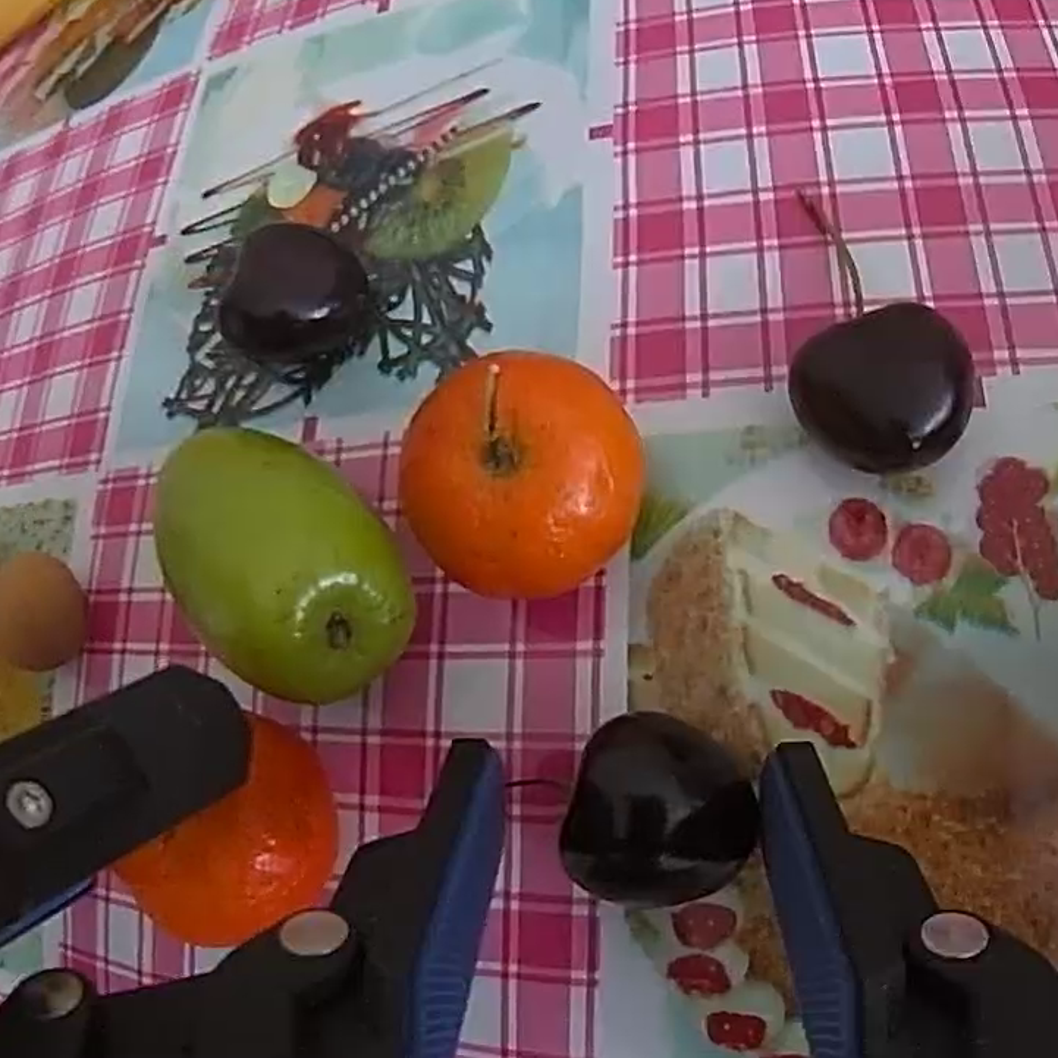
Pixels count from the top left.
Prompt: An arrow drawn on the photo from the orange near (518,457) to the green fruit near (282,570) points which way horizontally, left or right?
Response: left

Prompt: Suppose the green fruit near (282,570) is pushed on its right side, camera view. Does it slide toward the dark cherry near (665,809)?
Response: no

